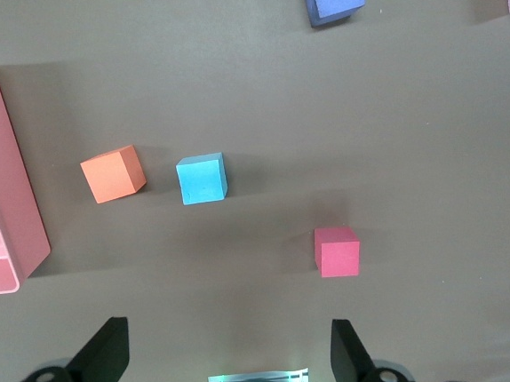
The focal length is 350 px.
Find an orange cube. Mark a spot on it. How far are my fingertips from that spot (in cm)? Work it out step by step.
Where the fingertips would meet: at (231, 326), depth: about 16.4 cm
Orange cube: at (115, 174), depth: about 48.1 cm
Ahead = object depth - fingertip depth = 48.1 - 16.4 = 31.7 cm
Right of the fingertips: about -18.3 cm
Down from the fingertips: about -9.3 cm
Total distance = sqrt(ahead^2 + right^2 + down^2) = sqrt(31.7^2 + (-18.3)^2 + (-9.3)^2) = 37.8 cm
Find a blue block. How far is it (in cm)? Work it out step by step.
Position in the image: (202, 177)
Edge pixels: (179, 182), (225, 175)
Apparent span = sqrt((225 - 179)^2 + (182 - 175)^2) = 47 px
Physical span: about 6.5 cm
Depth = focal length * physical span / apparent span = 350 * 6.5 / 47 = 48.4 cm
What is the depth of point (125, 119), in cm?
51.9
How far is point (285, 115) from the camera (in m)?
0.522
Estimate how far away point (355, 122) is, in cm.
52.6
